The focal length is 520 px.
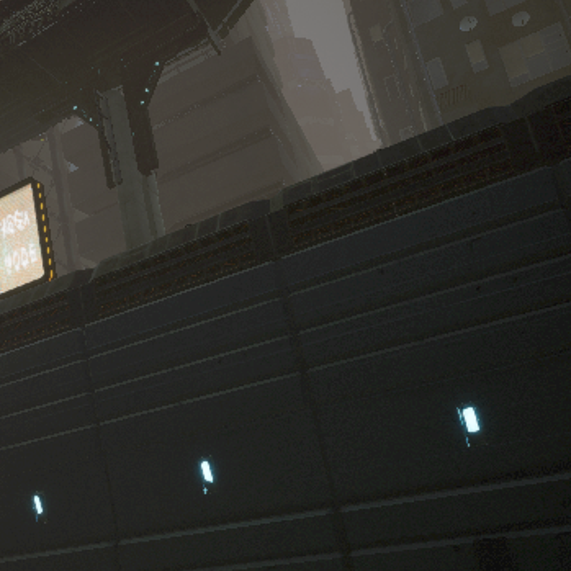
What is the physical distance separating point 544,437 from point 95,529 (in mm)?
11059

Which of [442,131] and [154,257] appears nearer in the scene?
[442,131]

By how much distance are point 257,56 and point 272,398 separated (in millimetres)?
20908

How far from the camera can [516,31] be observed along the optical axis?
2451 cm

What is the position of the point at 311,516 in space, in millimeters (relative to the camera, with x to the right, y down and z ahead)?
(559, 5231, 11373)

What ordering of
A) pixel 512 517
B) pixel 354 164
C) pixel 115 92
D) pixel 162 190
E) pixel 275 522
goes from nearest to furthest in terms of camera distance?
pixel 512 517 < pixel 275 522 < pixel 354 164 < pixel 115 92 < pixel 162 190

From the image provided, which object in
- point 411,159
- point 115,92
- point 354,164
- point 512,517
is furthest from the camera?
point 115,92

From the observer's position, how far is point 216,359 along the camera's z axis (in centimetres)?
1285

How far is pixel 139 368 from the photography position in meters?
13.4

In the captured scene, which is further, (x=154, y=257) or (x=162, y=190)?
(x=162, y=190)

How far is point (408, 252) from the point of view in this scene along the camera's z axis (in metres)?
12.2

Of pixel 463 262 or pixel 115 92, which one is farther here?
pixel 115 92

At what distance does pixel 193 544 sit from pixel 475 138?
11.4 metres

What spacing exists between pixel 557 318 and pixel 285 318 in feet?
18.2

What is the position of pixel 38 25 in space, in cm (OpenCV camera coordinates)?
(-871, -893, 1866)

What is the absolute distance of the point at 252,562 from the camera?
38.3 feet

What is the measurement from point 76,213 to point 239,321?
1169 inches

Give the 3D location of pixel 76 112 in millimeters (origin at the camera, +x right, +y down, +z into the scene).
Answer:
(-8452, -6790, 21063)

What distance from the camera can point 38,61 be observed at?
786 inches

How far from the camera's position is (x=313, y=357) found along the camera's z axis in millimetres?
12179

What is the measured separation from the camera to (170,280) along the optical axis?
1433 centimetres

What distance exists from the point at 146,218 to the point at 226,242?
19.8ft

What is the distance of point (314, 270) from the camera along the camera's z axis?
41.4ft
